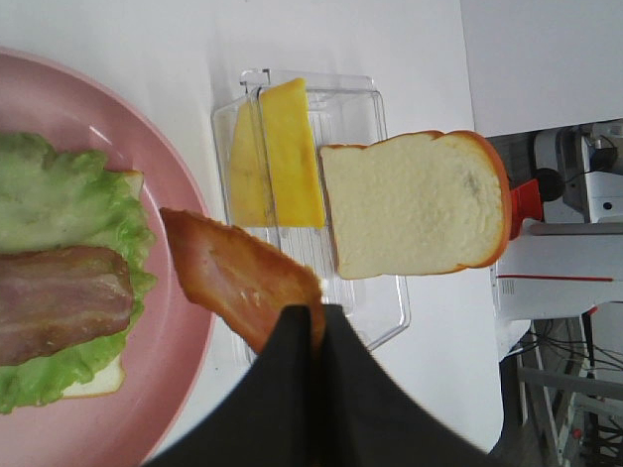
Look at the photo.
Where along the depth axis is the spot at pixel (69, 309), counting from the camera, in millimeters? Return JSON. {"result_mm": 216}
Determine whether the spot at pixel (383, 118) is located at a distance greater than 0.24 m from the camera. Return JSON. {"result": true}
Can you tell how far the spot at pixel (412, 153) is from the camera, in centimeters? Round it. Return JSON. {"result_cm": 34}
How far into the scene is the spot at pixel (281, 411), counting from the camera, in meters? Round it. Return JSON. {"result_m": 0.07}
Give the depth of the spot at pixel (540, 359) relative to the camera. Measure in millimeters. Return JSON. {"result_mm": 2963}
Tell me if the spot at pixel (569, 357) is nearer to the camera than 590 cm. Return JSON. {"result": true}
